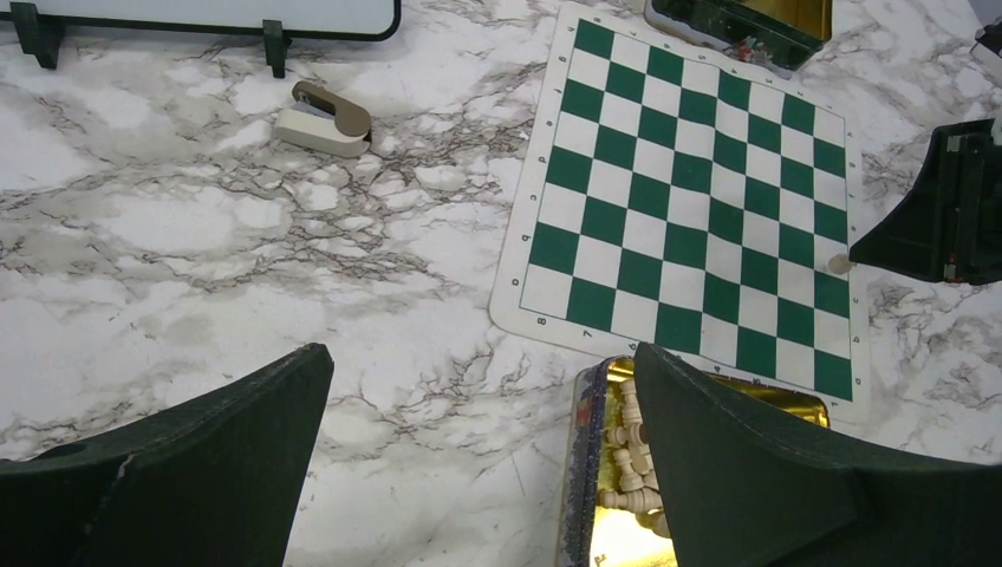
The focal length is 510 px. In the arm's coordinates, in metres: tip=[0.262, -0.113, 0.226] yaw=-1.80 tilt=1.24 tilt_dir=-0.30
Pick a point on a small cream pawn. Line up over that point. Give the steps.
Small cream pawn: pixel (631, 481)
Going straight down, the gripper lands at: (423, 426)
Offset right in the picture ≈ 0.140 m
Offset up in the picture ≈ -0.035 m
Picture right, in the arm's axes = (cos(yaw), sin(yaw)) = (cos(-1.80), sin(-1.80)) = (-0.227, -0.974)
Picture up, in the arm's axes = (-sin(yaw), cos(yaw)) = (0.974, -0.227)
Move = offset right · picture right + offset up · picture up = 0.140 · (-0.227, -0.974) + (-0.035) · (0.974, -0.227) = (-0.066, -0.128) m
Target = tip + move = (0.262, -0.113) + (-0.066, -0.128) = (0.196, -0.241) m
Distance to move = √((-0.066)² + (-0.128)²) = 0.144 m
Already lined up (within 0.02 m)? 0.144 ≥ 0.02, so no
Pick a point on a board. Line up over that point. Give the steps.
Board: pixel (690, 182)
Going straight down, the gripper lands at: (423, 426)
Offset right in the picture ≈ 0.223 m
Offset up in the picture ≈ 0.213 m
Picture right, in the arm's axes = (cos(yaw), sin(yaw)) = (cos(-1.80), sin(-1.80)) = (-0.227, -0.974)
Picture up, in the arm's axes = (-sin(yaw), cos(yaw)) = (0.974, -0.227)
Move = offset right · picture right + offset up · picture up = 0.223 · (-0.227, -0.974) + 0.213 · (0.974, -0.227) = (0.157, -0.266) m
Target = tip + move = (0.262, -0.113) + (0.157, -0.266) = (0.419, -0.379) m
Distance to move = √(0.157² + (-0.266)²) = 0.309 m
Already lined up (within 0.02 m)? 0.309 ≥ 0.02, so no
